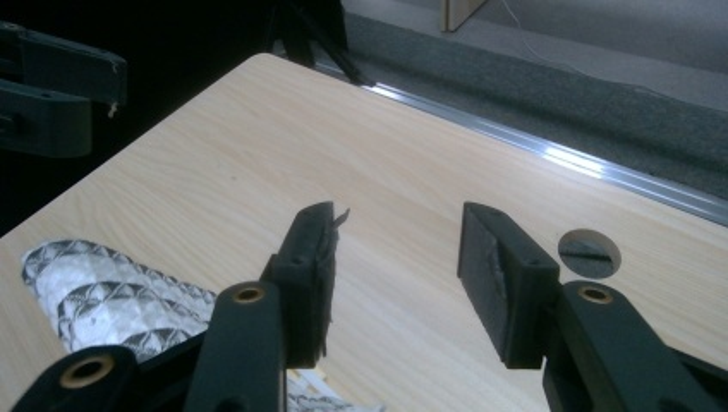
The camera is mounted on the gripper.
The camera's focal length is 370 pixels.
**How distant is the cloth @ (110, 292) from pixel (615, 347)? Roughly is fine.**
About 0.16m.

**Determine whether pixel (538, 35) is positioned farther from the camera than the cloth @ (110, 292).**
yes

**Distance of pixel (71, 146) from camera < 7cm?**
no

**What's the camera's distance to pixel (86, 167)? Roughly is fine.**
Pixel (86, 167) sits about 1.08m away.

